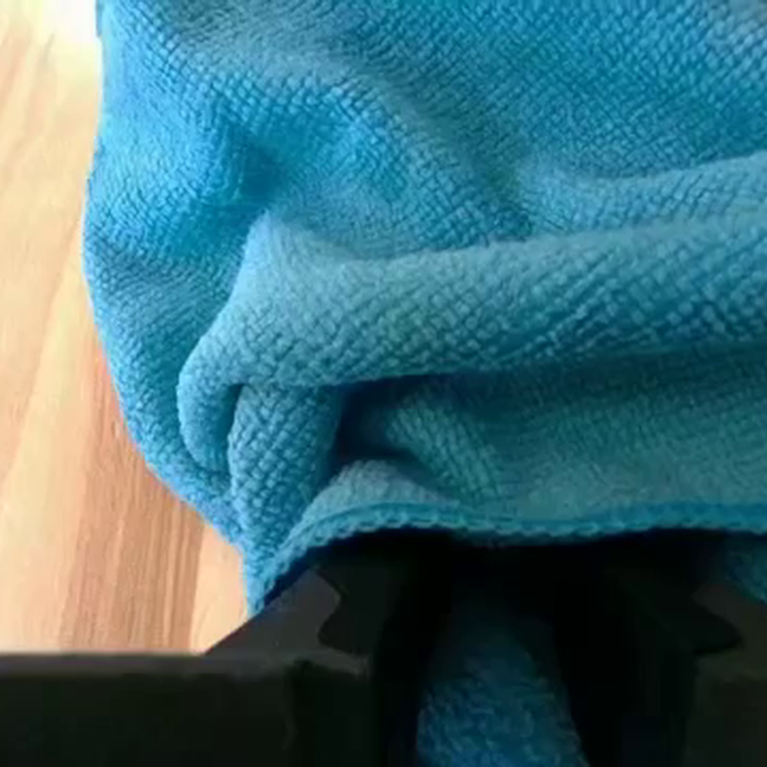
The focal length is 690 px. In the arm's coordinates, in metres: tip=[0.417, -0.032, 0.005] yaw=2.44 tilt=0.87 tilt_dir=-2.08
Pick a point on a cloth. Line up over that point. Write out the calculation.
Cloth: pixel (567, 269)
Spot straight below the gripper: (487, 510)
Error right in the picture ≈ 0.016 m
Error up in the picture ≈ 0.017 m
Picture right, in the arm's axes = (cos(yaw), sin(yaw)) = (cos(2.44), sin(2.44)) = (-0.764, 0.645)
Picture up, in the arm's axes = (-sin(yaw), cos(yaw)) = (-0.645, -0.764)
Move = error right × picture right + error up × picture up = 0.016 × (-0.764, 0.645) + 0.017 × (-0.645, -0.764) = (-0.023, -0.003) m
Target = tip + move = (0.417, -0.032) + (-0.023, -0.003) = (0.394, -0.035) m
Length of the move = √((-0.023)² + (-0.003)²) = 0.023 m
Lined up already (within 0.02 m)? 0.023 ≥ 0.02, so no
